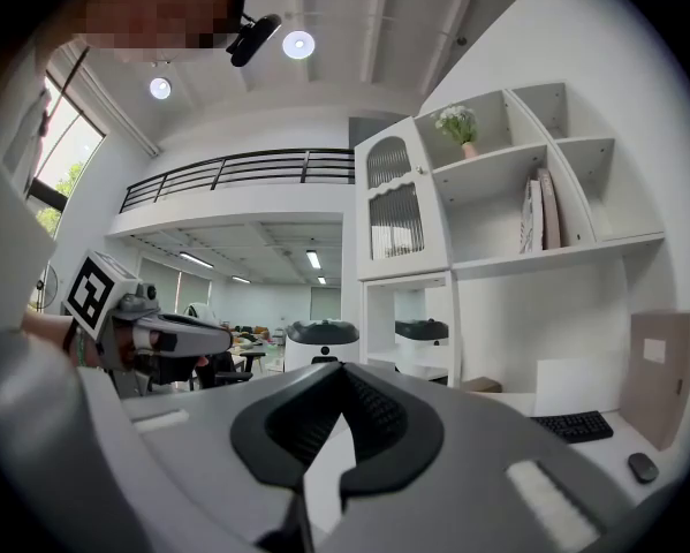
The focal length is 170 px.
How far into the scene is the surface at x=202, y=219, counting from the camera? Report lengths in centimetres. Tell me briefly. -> About 215.3 cm.
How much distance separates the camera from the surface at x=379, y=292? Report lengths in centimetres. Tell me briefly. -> Its depth is about 64.1 cm.
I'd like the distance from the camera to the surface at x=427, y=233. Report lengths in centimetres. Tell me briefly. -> That's 45.7 cm.
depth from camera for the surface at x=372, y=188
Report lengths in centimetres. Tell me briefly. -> Roughly 61.1 cm.
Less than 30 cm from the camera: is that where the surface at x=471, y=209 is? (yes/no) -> no
